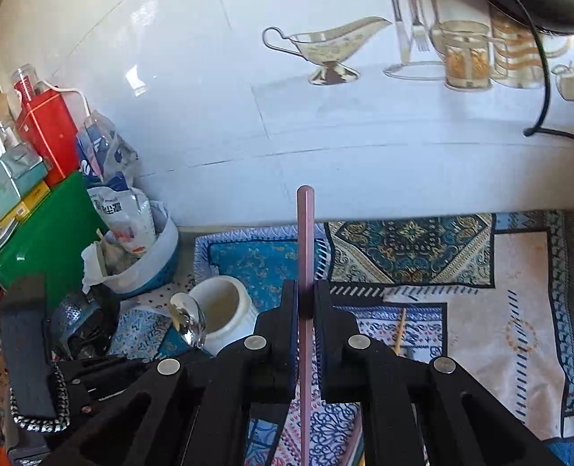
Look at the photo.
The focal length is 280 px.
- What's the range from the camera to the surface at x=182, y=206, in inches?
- 19.3in
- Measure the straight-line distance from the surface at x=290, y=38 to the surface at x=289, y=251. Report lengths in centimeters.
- 31.5cm
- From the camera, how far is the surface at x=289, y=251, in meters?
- 0.448m
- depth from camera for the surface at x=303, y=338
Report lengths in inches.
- 4.6in
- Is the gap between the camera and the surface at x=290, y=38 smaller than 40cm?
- yes
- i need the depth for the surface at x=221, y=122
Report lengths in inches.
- 13.3in
